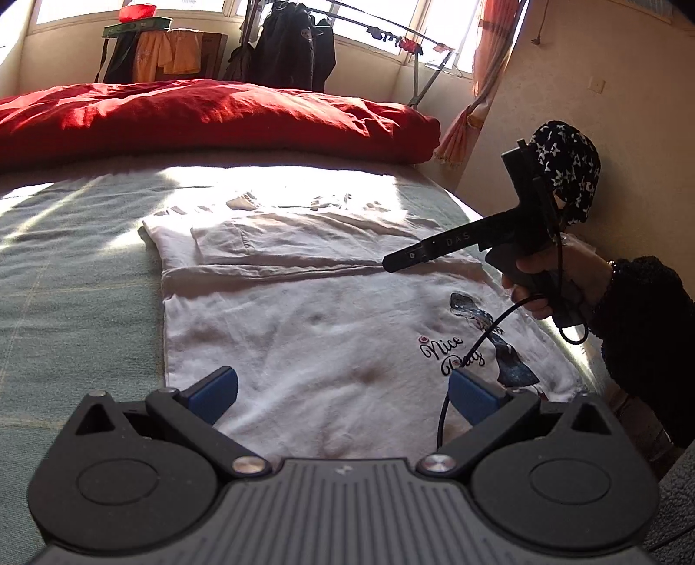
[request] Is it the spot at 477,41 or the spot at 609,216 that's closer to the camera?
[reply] The spot at 609,216.
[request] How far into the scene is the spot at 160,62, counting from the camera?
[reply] 114.0 cm.
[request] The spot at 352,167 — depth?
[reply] 77.0 cm.
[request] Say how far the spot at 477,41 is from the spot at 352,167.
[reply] 163.3 cm.
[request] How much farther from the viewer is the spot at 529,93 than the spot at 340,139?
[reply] 59.3 cm.
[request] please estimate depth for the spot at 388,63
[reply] 227.5 cm.
